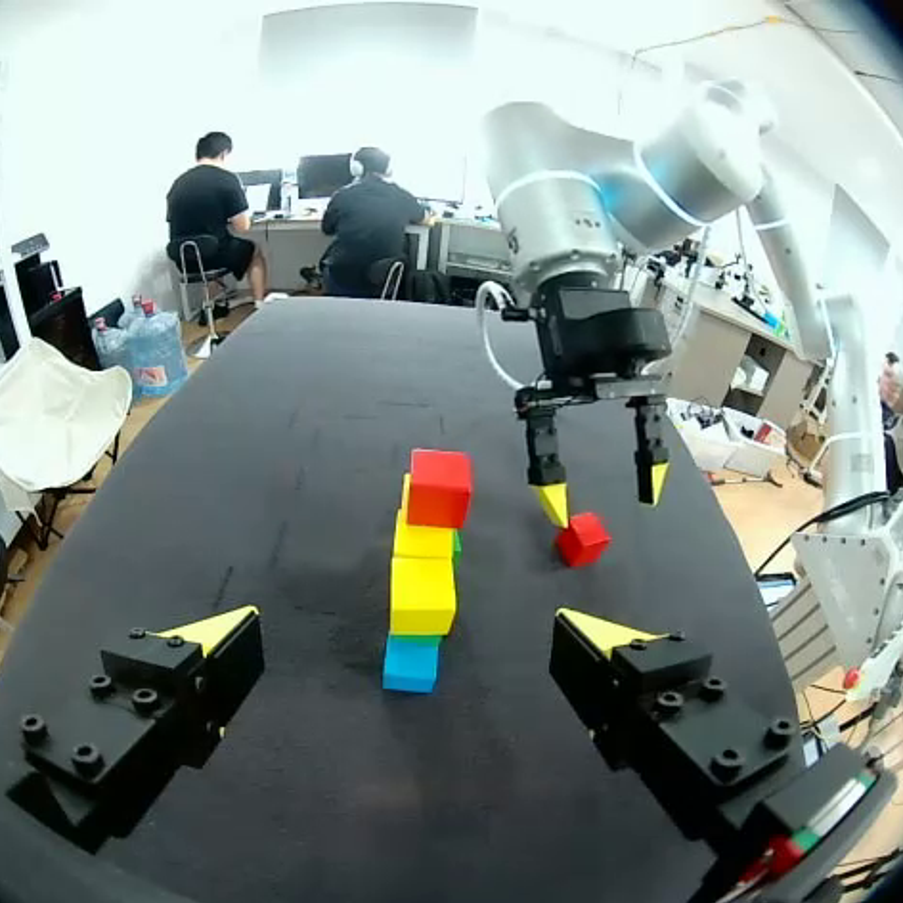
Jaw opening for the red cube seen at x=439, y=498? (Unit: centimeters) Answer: 3.0
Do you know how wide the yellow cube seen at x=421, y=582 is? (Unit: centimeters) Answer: 3.0
